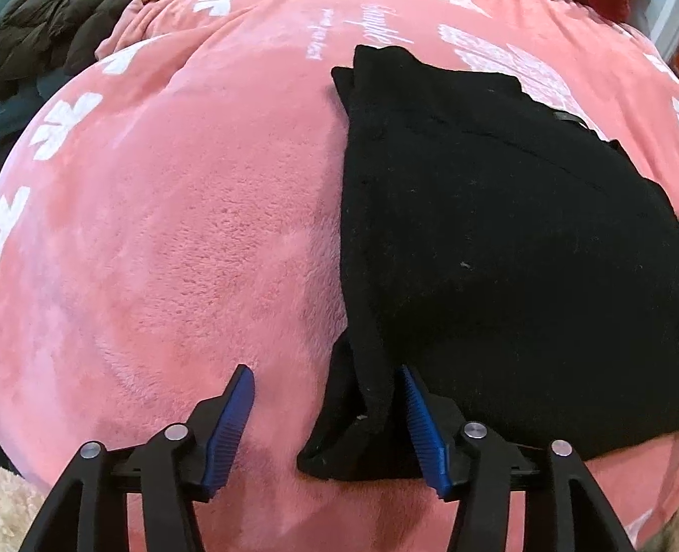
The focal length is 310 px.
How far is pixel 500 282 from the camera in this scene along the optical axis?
12.6cm

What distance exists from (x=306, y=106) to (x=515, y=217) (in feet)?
0.48

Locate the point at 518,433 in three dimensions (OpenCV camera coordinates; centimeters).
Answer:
(7.5, 6.4, 10.2)

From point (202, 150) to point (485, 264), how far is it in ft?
0.57

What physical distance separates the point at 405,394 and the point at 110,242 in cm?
17.6

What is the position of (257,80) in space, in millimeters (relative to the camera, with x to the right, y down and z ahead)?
(-63, -156, 206)

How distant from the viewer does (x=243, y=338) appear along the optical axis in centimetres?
12.8

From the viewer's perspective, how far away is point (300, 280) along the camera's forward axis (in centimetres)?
14.0

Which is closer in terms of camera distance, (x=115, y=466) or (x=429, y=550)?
(x=115, y=466)

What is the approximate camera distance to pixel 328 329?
132 millimetres

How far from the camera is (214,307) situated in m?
0.13

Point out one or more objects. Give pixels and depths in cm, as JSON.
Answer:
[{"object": "pink fleece blanket", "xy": [164, 237], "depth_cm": 14.7}]

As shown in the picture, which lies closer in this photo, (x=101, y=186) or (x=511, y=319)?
(x=511, y=319)

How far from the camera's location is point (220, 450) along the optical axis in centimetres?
7.3

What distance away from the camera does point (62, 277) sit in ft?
0.46

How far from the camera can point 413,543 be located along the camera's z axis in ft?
0.32

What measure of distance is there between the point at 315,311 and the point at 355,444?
0.194ft
